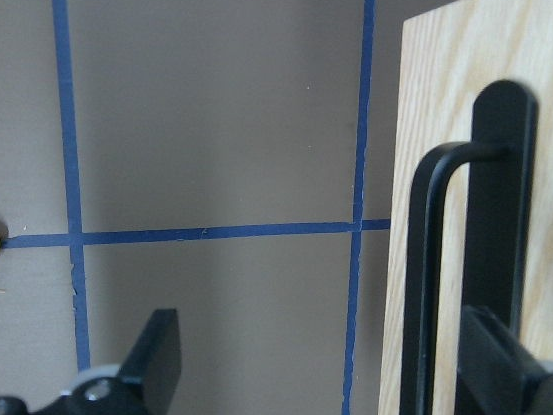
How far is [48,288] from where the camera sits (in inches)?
14.51

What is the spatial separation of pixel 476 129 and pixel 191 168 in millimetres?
234

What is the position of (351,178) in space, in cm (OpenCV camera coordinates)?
(6.7, -2.6, 41.2)

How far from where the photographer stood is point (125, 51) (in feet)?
1.140

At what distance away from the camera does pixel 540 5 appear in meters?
0.173

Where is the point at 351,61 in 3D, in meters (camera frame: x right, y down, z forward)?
(0.063, -0.123, 0.390)

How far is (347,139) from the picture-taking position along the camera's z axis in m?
0.403

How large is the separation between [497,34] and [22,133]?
1.032 ft

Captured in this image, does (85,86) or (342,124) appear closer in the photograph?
(85,86)

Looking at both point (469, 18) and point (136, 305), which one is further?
point (136, 305)

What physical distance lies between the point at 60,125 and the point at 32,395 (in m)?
0.221

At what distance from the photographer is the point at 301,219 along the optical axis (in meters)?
0.409

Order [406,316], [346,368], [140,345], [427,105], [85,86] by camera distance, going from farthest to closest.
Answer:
[346,368] → [85,86] → [427,105] → [406,316] → [140,345]

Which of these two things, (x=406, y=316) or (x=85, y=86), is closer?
(x=406, y=316)

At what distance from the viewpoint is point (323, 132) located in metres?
0.397

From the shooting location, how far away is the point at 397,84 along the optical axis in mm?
404

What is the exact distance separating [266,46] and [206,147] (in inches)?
3.67

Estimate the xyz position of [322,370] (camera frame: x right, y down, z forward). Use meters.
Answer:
(0.044, 0.156, 0.445)

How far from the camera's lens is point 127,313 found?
388 mm

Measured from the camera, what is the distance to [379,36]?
39.2 cm

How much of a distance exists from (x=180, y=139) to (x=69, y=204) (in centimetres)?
9.7

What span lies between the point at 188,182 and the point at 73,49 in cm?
12.6

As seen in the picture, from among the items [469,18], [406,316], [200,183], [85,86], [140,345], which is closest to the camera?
[140,345]
